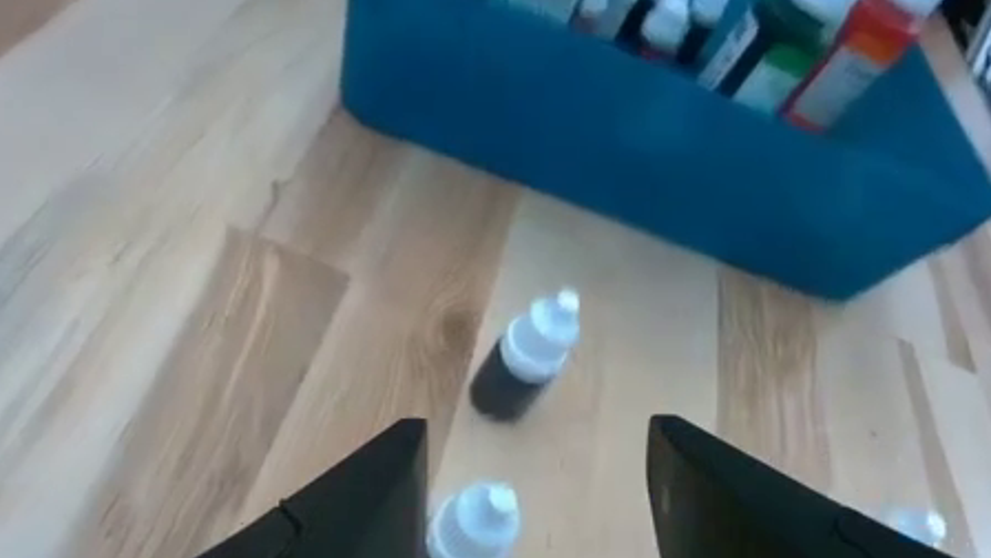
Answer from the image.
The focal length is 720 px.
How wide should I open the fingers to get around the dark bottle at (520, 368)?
That'd be about 1.8 centimeters.
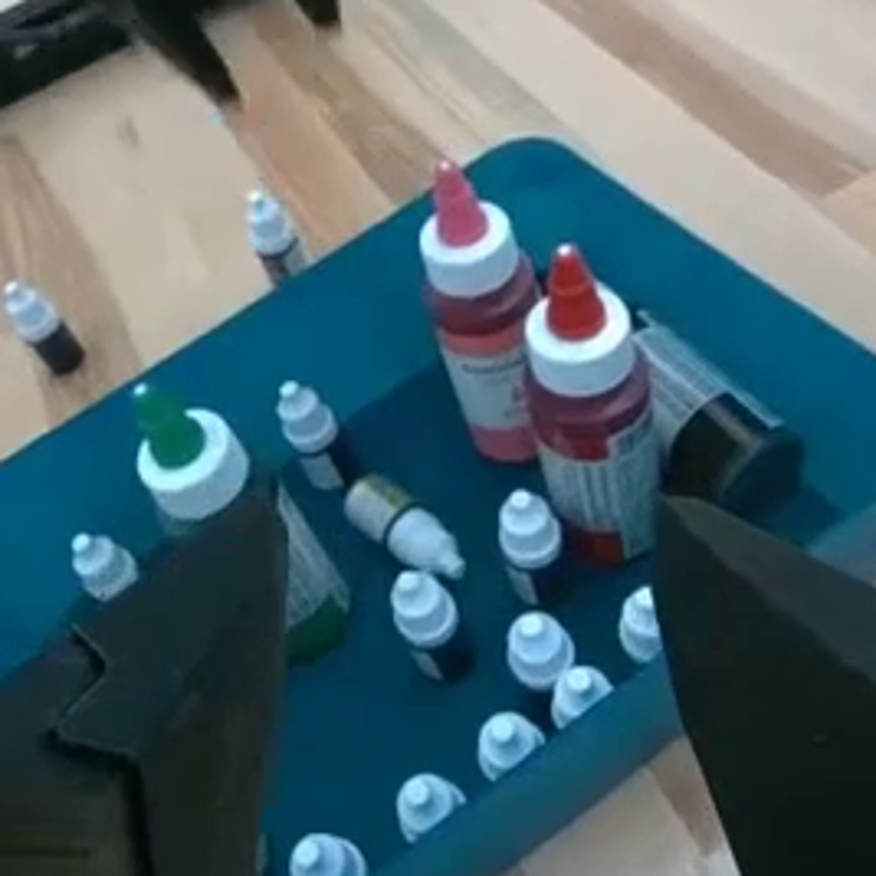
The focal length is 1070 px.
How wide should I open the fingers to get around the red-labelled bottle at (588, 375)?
That'd be about 3.2 centimeters.
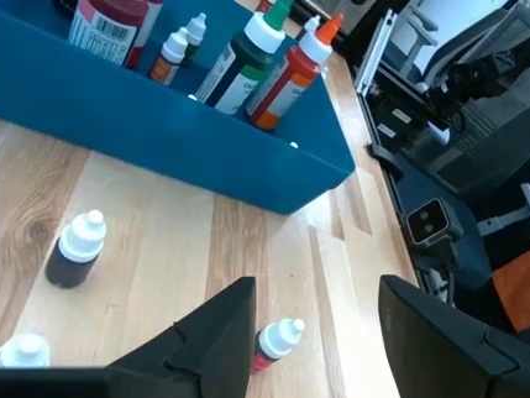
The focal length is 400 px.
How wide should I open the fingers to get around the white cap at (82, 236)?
That'd be about 1.7 centimeters.
